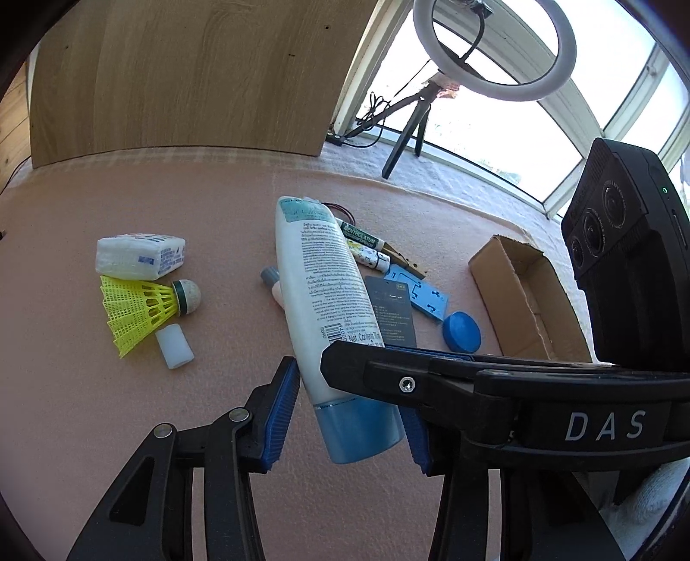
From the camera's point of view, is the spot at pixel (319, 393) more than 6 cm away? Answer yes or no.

yes

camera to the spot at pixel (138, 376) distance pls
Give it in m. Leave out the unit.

0.146

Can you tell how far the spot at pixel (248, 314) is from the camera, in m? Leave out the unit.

0.207

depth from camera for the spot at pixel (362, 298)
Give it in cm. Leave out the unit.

13.1

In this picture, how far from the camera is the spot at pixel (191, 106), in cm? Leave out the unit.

25.2

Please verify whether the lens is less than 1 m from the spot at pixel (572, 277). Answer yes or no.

yes

